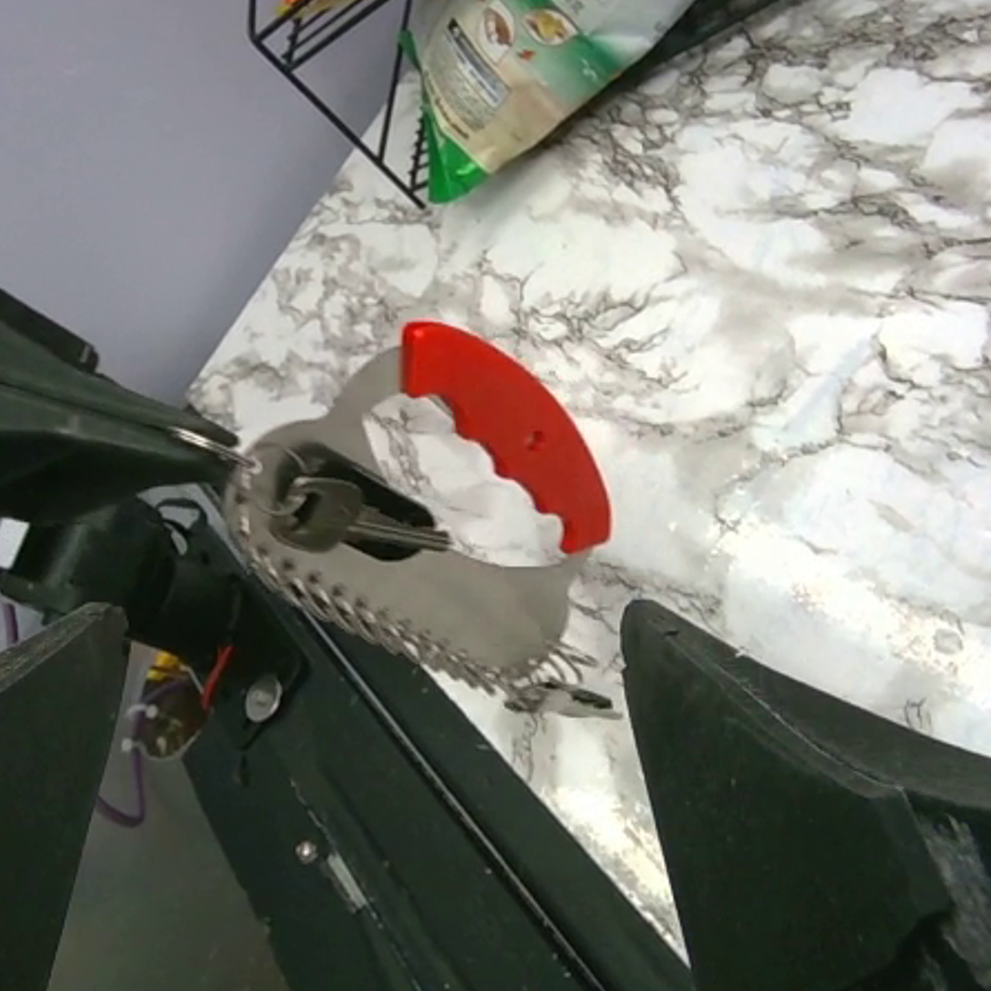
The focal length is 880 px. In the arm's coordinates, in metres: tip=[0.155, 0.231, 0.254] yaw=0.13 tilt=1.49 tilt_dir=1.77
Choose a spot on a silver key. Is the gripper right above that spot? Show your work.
Silver key: at (332, 514)
Spot straight below the gripper: (829, 856)
Error right in the image ≈ -0.047 m
Error up in the image ≈ 0.063 m
Image right, in the arm's axes = (cos(yaw), sin(yaw)) = (cos(0.13), sin(0.13)) = (0.992, 0.130)
Image up, in the arm's axes = (-sin(yaw), cos(yaw)) = (-0.130, 0.992)
Move = error right * image right + error up * image up = -0.047 * (0.992, 0.130) + 0.063 * (-0.130, 0.992) = (-0.055, 0.056) m
New position = tip + move = (0.155, 0.231) + (-0.055, 0.056) = (0.100, 0.287) m
Distance to move = sqrt((-0.055)^2 + 0.056^2) = 0.078 m
Lined up (within 0.02 m)? 0.078 >= 0.02, so no
